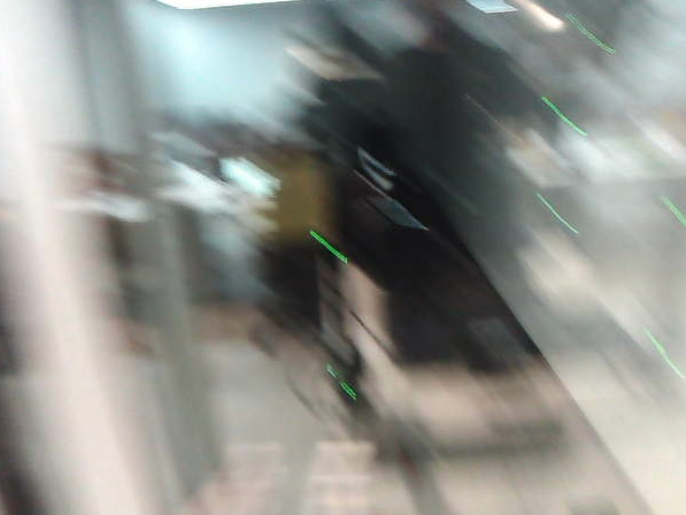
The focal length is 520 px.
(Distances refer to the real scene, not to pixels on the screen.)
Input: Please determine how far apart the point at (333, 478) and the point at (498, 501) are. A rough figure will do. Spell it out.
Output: Twenty-nine centimetres
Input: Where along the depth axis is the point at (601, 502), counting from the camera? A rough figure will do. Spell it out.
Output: Eighty-four centimetres
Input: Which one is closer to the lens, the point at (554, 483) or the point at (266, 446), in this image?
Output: The point at (554, 483)
